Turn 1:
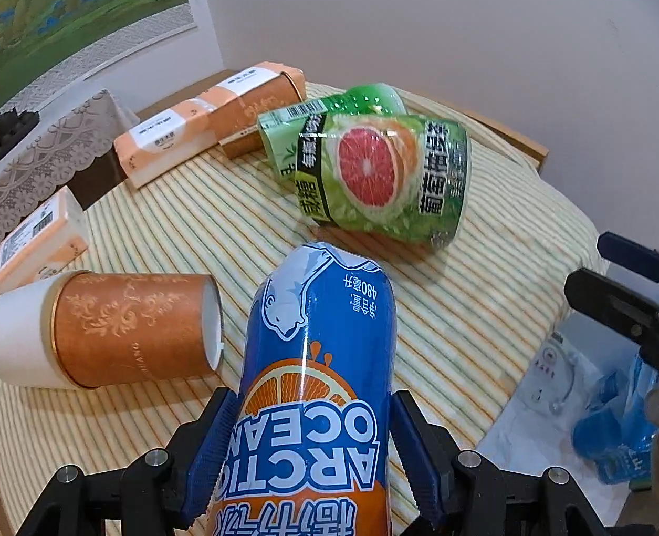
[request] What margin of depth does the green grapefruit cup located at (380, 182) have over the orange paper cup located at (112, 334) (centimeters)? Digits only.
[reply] 4.4
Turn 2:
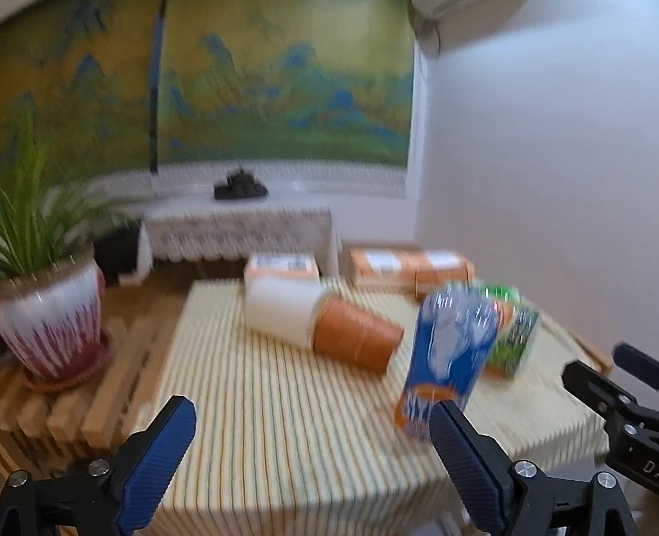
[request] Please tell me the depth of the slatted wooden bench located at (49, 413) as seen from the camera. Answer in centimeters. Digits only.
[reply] 23.5
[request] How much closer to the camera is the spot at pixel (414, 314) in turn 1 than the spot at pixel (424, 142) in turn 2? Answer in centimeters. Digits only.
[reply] 168.5
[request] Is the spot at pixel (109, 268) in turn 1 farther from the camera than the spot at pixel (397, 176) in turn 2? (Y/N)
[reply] N
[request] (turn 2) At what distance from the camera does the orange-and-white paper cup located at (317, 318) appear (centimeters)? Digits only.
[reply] 33.4
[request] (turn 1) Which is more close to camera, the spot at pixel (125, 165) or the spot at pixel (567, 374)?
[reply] spot at pixel (125, 165)
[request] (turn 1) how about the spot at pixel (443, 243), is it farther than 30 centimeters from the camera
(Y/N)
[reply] N
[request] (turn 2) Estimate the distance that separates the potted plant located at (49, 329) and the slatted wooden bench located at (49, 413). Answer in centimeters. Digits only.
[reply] 10.6
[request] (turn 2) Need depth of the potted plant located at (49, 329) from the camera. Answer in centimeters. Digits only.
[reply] 23.7
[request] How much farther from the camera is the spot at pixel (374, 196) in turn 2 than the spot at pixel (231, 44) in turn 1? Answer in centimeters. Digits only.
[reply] 64.8
